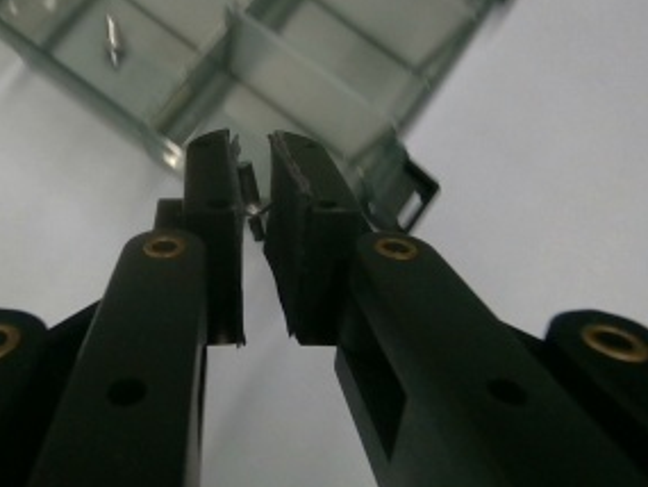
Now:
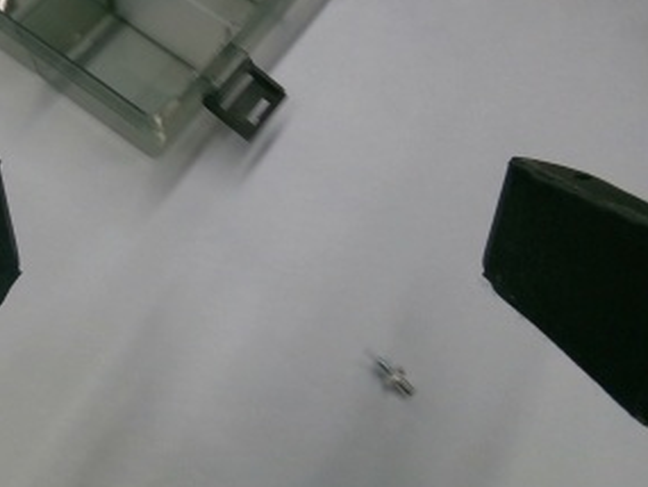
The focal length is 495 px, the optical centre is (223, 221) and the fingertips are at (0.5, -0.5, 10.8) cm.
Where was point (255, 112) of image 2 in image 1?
[406, 212]
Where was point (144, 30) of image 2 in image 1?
[256, 87]
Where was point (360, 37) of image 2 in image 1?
[506, 90]
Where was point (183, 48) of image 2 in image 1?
[310, 118]
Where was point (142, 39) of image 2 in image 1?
[252, 96]
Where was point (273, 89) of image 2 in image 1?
[426, 183]
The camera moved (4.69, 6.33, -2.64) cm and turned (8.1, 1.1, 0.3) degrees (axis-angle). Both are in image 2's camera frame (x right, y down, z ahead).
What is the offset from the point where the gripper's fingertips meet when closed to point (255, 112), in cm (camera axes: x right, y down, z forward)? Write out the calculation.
In image 1: (406, 212)
Lens distortion: small
Corrected for the turn = (406, 212) rotated by (-8.1, -1.1, -0.3) degrees = (397, 281)
Parallax in y = 281 - 112 = 169 px
Pixels from centre = 281 - 221 = 60 px
Depth = (focal length · move down - pixels from centre · move ahead) / parallax = (495 · 6.33 - 60 · (-2.64)) / 169 = (3133.35 - (-158.4)) / 169 = 3291.75 / 169 = 19.5 cm
Right of the camera = (x - centre x) · depth / focal length = (255 - 223) · 19.5 / 495 = 1.3 cm
Down from the camera = (y - centre y) · depth / focal length = (112 - 221) · 19.5 / 495 = -4.3 cm
From the fingertips = (right, down, depth) - fingertips = (1.3, -4.3, 19.5) - (0.5, -0.5, 10.8) = (0.8, -3.8, 8.7) cm
Between the fingers? no
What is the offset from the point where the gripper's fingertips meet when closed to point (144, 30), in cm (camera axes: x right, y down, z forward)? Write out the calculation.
In image 1: (256, 87)
Lens distortion: small
Corrected for the turn = (256, 87) rotated by (-8.1, -1.1, -0.3) degrees = (245, 160)
Parallax in y = 160 - 30 = 130 px
Pixels from centre = 160 - 221 = -61 px
Depth = (focal length · move down - pixels from centre · move ahead) / parallax = (495 · 6.33 - (-61) · (-2.64)) / 130 = (3133.35 - 161.04) / 130 = 2972.31 / 130 = 22.9 cm
Right of the camera = (x - centre x) · depth / focal length = (144 - 223) · 22.9 / 495 = -3.7 cm
Down from the camera = (y - centre y) · depth / focal length = (30 - 221) · 22.9 / 495 = -8.8 cm
From the fingertips = (right, down, depth) - fingertips = (-3.7, -8.8, 22.9) - (0.5, -0.5, 10.8) = (-4.2, -8.3, 12.1) cm
Between the fingers? no
